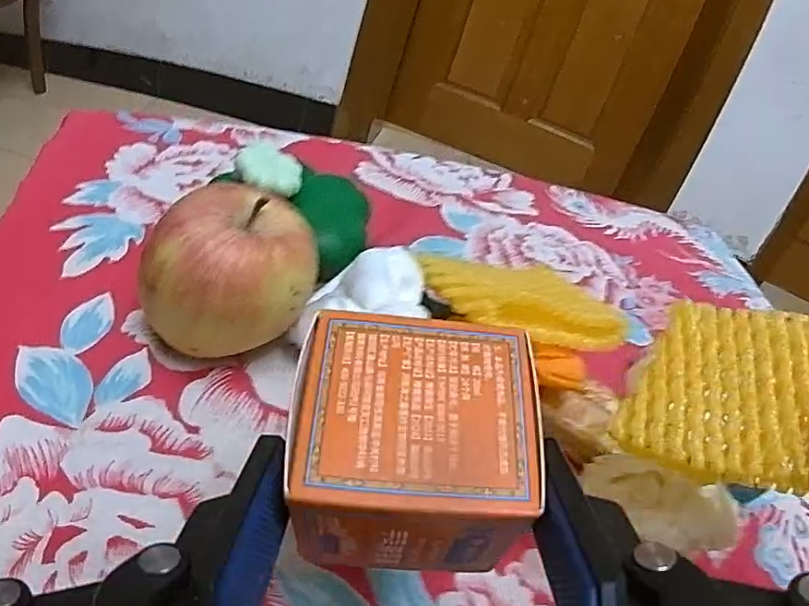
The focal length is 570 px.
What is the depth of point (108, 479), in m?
0.178
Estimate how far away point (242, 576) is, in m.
0.080
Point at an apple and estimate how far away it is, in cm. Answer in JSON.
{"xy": [228, 266], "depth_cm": 19.4}
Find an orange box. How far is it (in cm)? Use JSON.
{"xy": [412, 428], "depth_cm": 10.5}
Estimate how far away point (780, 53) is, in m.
1.163
